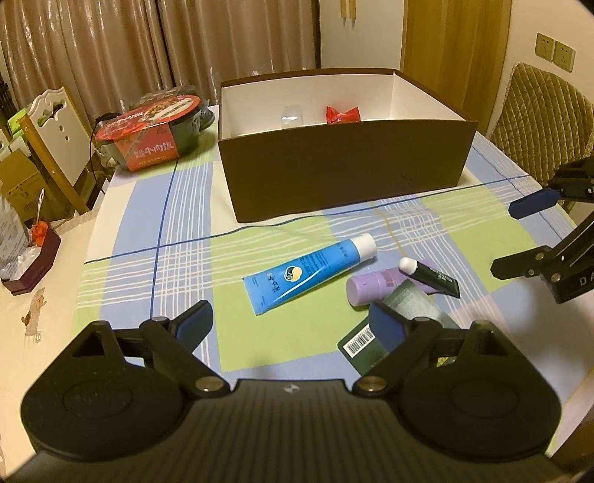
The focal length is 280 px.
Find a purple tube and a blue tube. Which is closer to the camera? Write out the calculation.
Purple tube: pixel (368, 287), depth ≈ 23.8 cm
Blue tube: pixel (271, 287), depth ≈ 26.9 cm
Depths: 23.8 < 26.9
Closer: purple tube
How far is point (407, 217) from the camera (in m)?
0.330
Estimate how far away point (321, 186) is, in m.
0.323
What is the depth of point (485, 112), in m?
0.822
